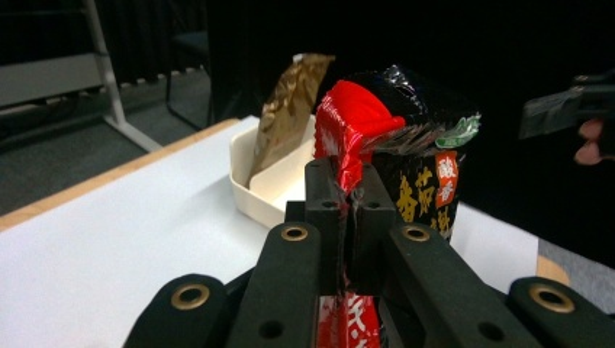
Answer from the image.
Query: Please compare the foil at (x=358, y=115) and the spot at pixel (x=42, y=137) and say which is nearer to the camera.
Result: the foil at (x=358, y=115)
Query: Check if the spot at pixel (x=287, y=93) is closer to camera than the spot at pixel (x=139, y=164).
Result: yes
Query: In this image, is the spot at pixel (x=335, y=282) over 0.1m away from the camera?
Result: no
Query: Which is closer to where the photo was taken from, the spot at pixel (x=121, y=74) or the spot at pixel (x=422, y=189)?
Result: the spot at pixel (x=422, y=189)
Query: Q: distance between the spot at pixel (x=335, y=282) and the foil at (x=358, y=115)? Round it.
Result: 0.05m
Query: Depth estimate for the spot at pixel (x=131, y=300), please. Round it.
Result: 0.29m
